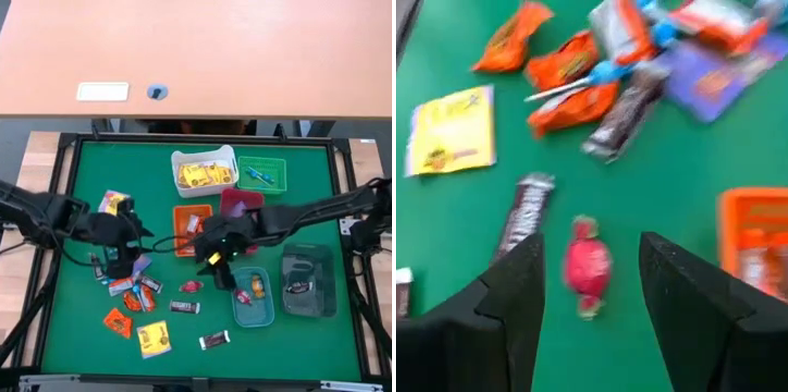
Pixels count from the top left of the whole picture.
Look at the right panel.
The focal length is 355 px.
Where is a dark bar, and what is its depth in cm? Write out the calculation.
Location: (526, 212)
Endpoints: (509, 212), (541, 223)
Span in the image = √((541 - 509)² + (223 - 212)²) = 34 px
Real span ≈ 2.6 cm
Depth = focal length · real span / span in the image = 355 · 2.6 / 34 = 27.1 cm
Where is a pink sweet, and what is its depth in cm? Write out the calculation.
Location: (587, 268)
Endpoints: (587, 217), (587, 319)
Span in the image = 319 - 217 = 102 px
Real span ≈ 7.0 cm
Depth = focal length · real span / span in the image = 355 · 7.0 / 102 = 24.4 cm
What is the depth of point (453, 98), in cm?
32.4
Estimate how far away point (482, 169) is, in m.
0.30
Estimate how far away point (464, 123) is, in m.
0.31
